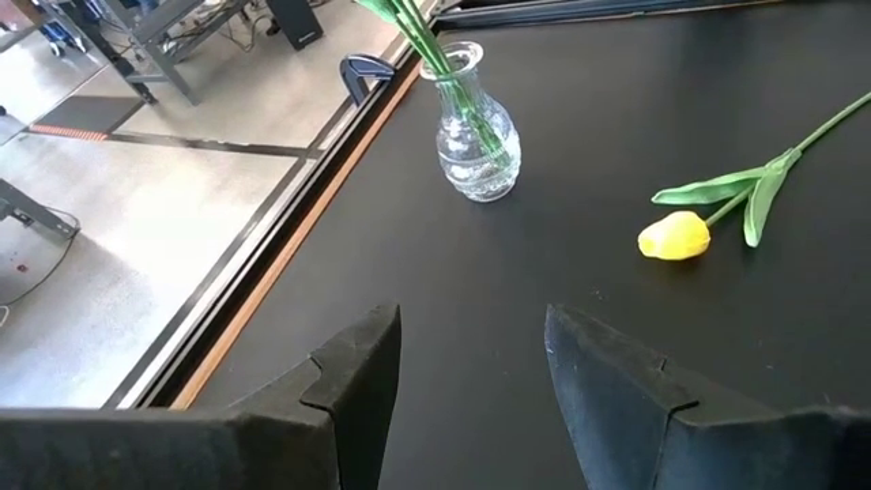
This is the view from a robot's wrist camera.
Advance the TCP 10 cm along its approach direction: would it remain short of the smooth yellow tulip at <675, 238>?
yes
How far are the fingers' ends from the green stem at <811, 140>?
37.5 cm
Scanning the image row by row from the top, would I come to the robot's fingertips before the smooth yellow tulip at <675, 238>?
no
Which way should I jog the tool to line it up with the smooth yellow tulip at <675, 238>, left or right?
right
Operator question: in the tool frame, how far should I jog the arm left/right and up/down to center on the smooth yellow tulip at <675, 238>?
right: 15.3 cm, then down: 4.2 cm
